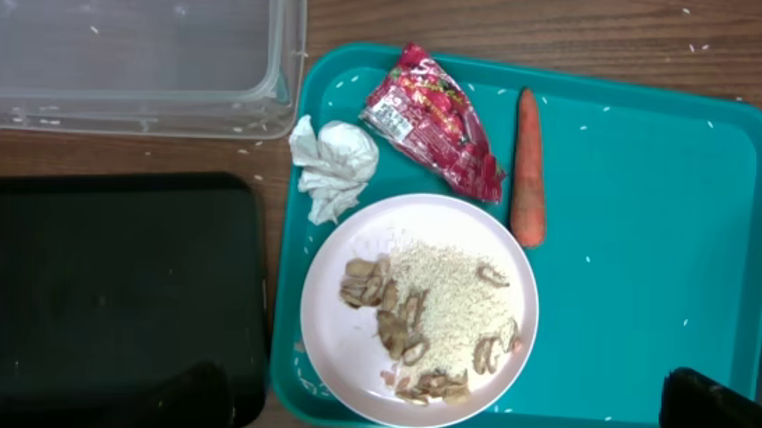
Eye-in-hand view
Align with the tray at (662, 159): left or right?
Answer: right
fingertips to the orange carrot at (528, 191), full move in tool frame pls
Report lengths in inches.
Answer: right: 2.5 inches, then down: 2.4 inches, then forward: 10.3 inches
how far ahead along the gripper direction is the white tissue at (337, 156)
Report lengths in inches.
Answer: ~9.9 inches
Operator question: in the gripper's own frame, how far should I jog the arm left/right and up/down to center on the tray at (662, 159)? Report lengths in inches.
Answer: right: 7.4 inches, then down: 1.9 inches
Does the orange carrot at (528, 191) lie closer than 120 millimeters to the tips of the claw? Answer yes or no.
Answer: no
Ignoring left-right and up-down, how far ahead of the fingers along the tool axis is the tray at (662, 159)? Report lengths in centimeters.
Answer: ~30.9 centimeters
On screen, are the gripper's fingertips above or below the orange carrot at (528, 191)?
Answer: below
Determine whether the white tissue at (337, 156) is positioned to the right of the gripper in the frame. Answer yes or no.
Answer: no
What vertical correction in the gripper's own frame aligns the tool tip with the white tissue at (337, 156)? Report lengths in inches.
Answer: down: 1.1 inches
